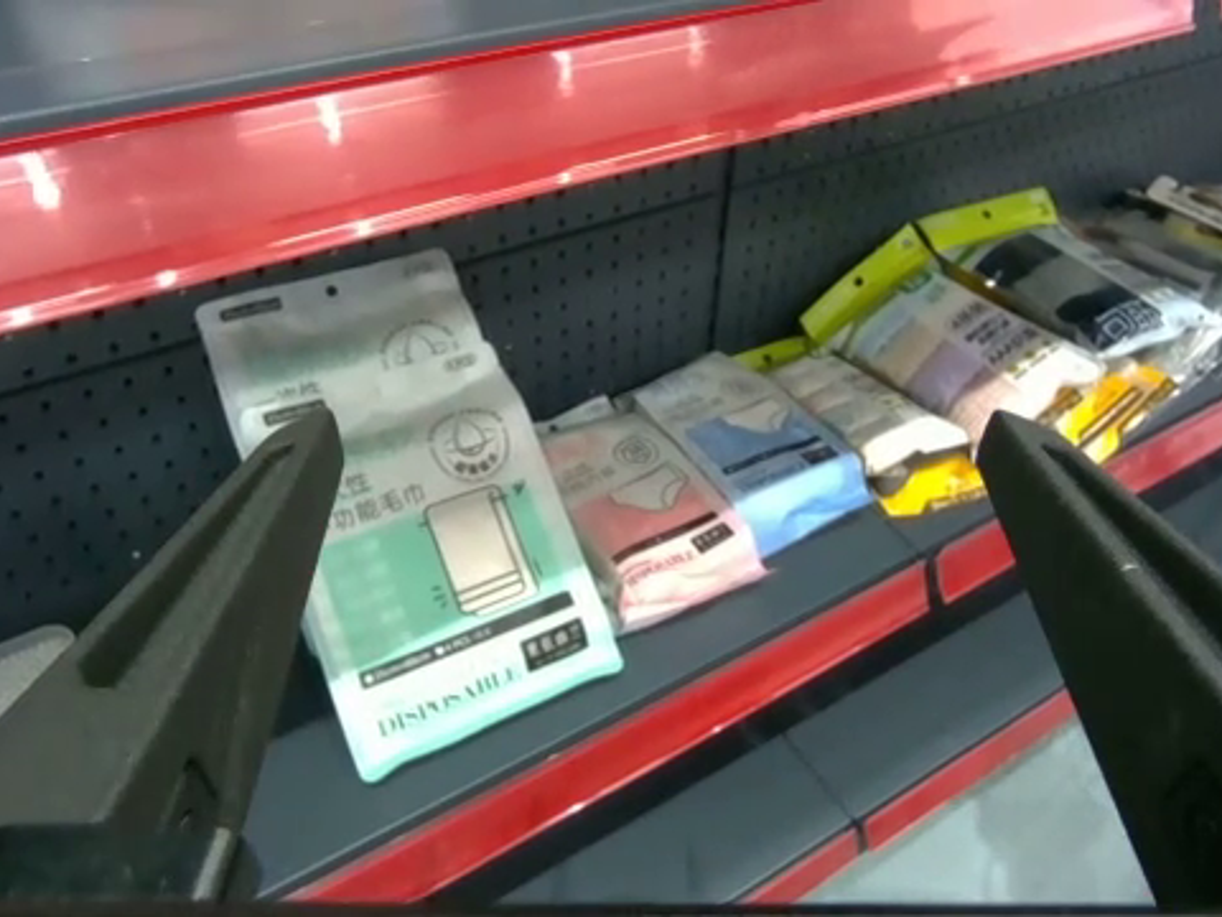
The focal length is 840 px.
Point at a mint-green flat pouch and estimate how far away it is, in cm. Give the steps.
Pixel: (426, 548)
Endpoints: (363, 394), (495, 723)
Size in pixels = √((495 - 363)² + (723 - 394)²) = 354 px
Real size ≈ 23.4 cm
Depth = focal length · real size / size in pixels = 840 · 23.4 / 354 = 55.5 cm
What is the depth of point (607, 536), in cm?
60.4
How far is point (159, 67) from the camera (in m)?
0.220
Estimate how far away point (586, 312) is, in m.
0.713
